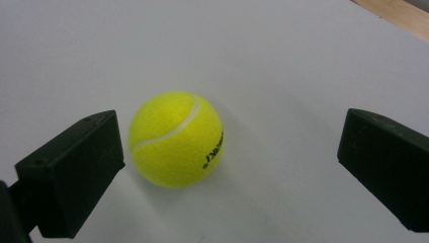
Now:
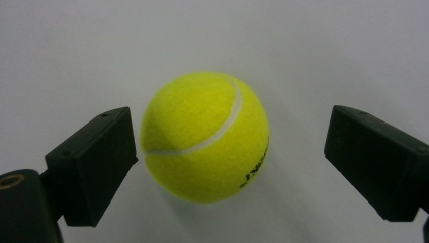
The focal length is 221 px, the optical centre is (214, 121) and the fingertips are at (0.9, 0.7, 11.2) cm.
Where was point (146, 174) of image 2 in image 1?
[133, 170]
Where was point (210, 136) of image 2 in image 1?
[177, 126]
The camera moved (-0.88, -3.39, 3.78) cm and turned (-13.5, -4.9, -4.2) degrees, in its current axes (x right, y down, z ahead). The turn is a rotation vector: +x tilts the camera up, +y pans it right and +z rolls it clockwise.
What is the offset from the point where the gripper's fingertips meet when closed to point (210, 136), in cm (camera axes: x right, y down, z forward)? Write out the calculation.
In image 1: (177, 126)
Lens distortion: small
Corrected for the turn = (177, 126) rotated by (13.5, 4.9, 4.2) degrees = (197, 71)
Parallax in y = 71 − 136 = -65 px
Pixels from centre = 71 − 121 = -50 px
Depth = (focal length × move down − pixels from centre × move ahead) / parallax = (221 × (-3.39) − (-50) × 3.78) / (-65) = (-749.19 − (-189)) / (-65) = -560.19 / (-65) = 8.6 cm
Right of the camera = (x − centre x) × depth / focal length = (210 − 214) × 8.6 / 221 = -0.2 cm
Down from the camera = (y − centre y) × depth / focal length = (136 − 121) × 8.6 / 221 = 0.6 cm
Offset = (right, down, depth) − fingertips = (-0.2, 0.6, 8.6) − (0.9, 0.7, 11.2) = (-1.1, -0.1, -2.6) cm
Is that point where the fingertips would close? yes
